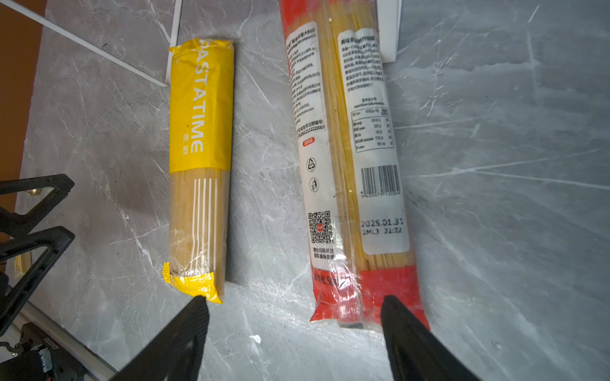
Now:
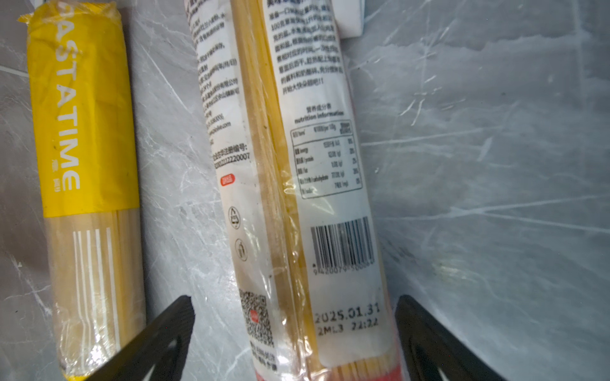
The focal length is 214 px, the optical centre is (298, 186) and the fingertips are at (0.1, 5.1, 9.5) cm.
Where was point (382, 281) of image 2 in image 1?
[404, 208]
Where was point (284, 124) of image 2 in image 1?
[347, 109]
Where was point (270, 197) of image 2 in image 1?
[336, 151]
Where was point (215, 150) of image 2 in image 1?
[301, 125]
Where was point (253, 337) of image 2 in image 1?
[317, 243]
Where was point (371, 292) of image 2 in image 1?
[397, 211]
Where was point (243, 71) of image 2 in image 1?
[323, 79]
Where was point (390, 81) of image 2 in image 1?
[413, 89]
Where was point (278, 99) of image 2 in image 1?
[344, 95]
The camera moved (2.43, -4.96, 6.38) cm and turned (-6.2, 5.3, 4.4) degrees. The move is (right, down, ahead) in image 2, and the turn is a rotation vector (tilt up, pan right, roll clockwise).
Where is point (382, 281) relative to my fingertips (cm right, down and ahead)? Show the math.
In image 1: (404, 208)
Lens distortion: small
Corrected for the turn = (404, 208) rotated by (6.2, -5.3, -4.4) degrees = (381, 177)
Parallax in y = 177 - 281 = -104 px
Pixels from centre = 177 - 186 = -9 px
Depth = (focal length * move down - pixels from centre * move ahead) / parallax = (214 * (-4.96) - (-9) * 6.38) / (-104) = (-1061.44 - (-57.42)) / (-104) = -1004.02 / (-104) = 9.7 cm
Right of the camera: about 3.8 cm
Down from the camera: about 4.0 cm
From the fingertips = (right, down, depth) - fingertips = (3.8, 4.0, 9.7) - (0.1, 5.1, 9.5) = (3.7, -1.1, 0.2) cm
Would the fingertips close on that exact spot? maybe
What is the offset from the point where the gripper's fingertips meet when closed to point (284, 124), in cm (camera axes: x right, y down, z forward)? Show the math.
In image 1: (347, 109)
Lens distortion: small, but non-square pixels can throw off triangulation
Depth: about 9.8 cm
Right of the camera: about -0.7 cm
Down from the camera: about -2.6 cm
From the fingertips = (right, down, depth) - fingertips = (-0.7, -2.6, 9.8) - (0.1, 5.1, 9.5) = (-0.8, -7.7, 0.3) cm
Would the fingertips close on that exact spot? no
